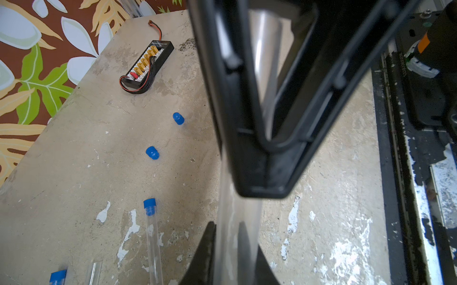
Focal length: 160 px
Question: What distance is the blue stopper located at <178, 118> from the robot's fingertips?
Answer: 23 centimetres.

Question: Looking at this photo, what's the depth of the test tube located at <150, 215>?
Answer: 24 centimetres.

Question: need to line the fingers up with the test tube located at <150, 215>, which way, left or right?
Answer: Left.

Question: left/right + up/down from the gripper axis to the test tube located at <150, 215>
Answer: Left 11 centimetres, down 11 centimetres.

